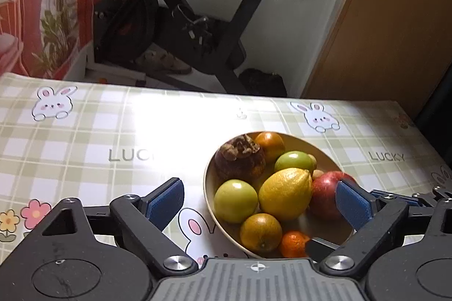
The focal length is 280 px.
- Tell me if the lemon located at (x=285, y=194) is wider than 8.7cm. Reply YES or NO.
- NO.
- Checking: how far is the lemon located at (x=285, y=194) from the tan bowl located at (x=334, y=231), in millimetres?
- 93mm.
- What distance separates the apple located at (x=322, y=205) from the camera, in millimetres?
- 293mm.
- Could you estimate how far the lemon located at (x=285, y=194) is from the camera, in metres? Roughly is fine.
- 0.28m.
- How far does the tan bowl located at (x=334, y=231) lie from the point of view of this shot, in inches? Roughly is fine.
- 12in.
